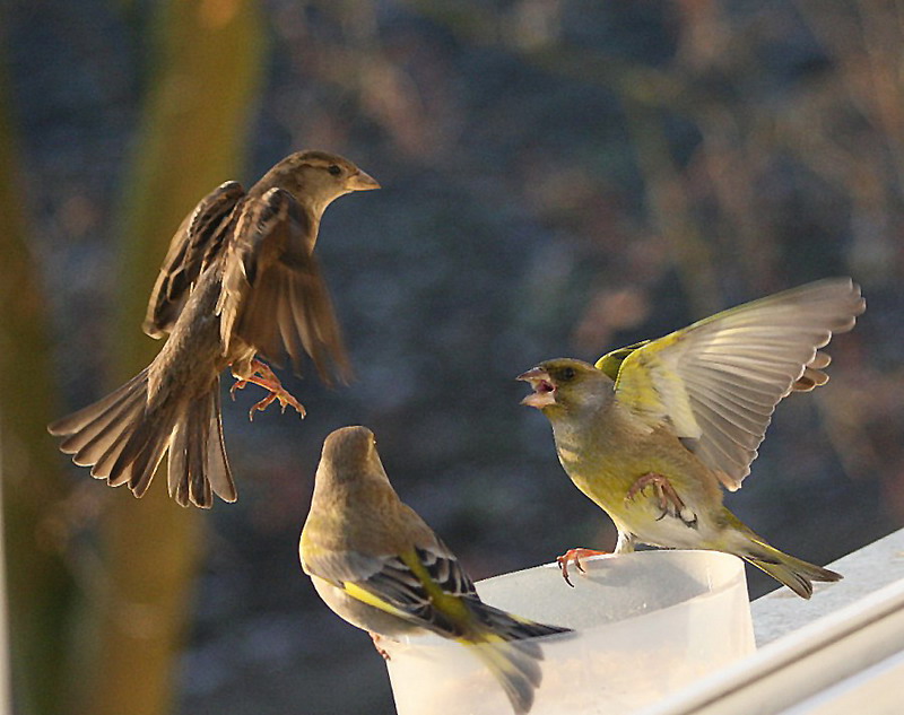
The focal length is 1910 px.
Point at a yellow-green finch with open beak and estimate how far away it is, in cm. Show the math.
Pixel: (692, 420)
Opposite edges: (563, 559), (858, 288)
Size in the image = sqrt((858 - 563)^2 + (559 - 288)^2) = 401 px
True size ≈ 15.4 cm
Depth = focal length * true size / size in the image = 1910 * 15.4 / 401 = 73.4 cm
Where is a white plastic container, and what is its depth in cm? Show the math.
Pixel: (608, 643)
Opposite edges: (394, 683), (747, 599)
Size in the image = sqrt((747 - 394)^2 + (683 - 599)^2) = 363 px
True size ≈ 12.5 cm
Depth = focal length * true size / size in the image = 1910 * 12.5 / 363 = 65.8 cm
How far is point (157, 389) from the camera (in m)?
0.65
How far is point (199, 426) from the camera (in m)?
0.65
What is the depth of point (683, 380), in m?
0.74
